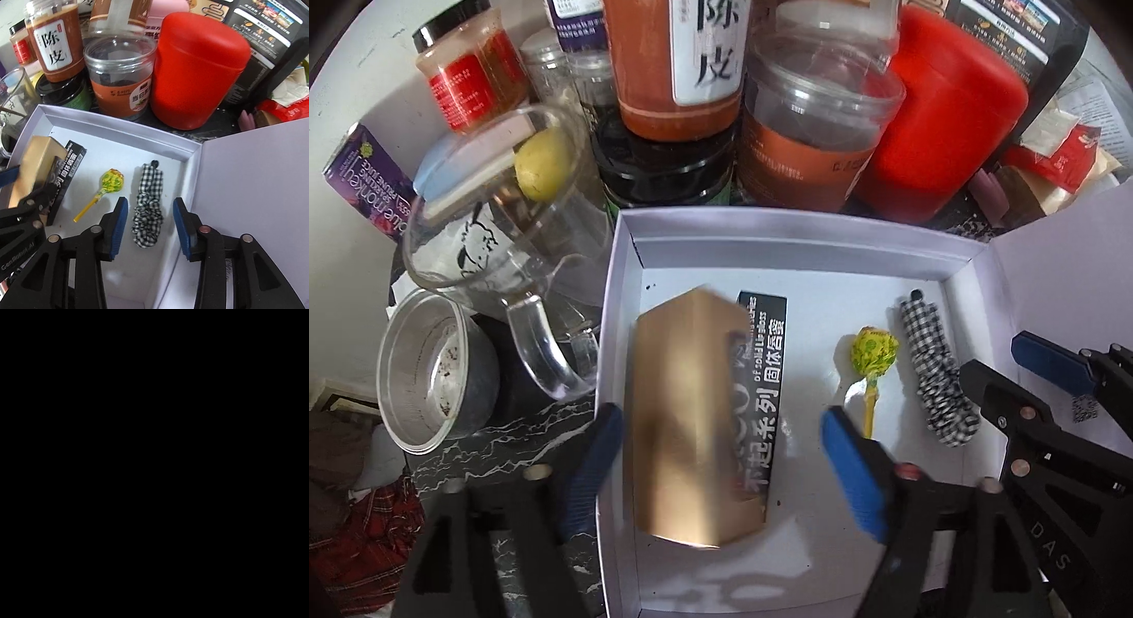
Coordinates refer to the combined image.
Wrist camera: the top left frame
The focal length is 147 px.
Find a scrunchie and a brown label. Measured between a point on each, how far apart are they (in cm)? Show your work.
Scrunchie: at (147, 202), depth ≈ 15.7 cm
Brown label: at (116, 100), depth ≈ 16.5 cm
Difference across the image ≈ 12.6 cm
Depth difference = 16.5 - 15.7 = 0.8 cm
Total distance = √(difference across the image² + depth difference²) = √(12.6² + 0.8²) = 12.6 cm
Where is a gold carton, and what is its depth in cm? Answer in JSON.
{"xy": [34, 161], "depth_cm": 12.2}
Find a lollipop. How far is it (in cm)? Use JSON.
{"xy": [112, 181], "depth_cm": 16.0}
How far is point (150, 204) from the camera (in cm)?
15.6
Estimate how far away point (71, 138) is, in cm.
19.4
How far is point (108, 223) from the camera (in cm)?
7.9
